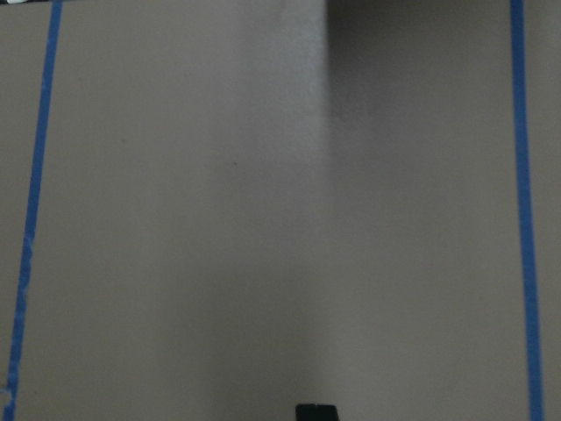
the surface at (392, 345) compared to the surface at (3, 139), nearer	surface at (392, 345)
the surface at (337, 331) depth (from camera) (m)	0.33
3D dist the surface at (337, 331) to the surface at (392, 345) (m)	0.04
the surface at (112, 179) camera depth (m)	0.36
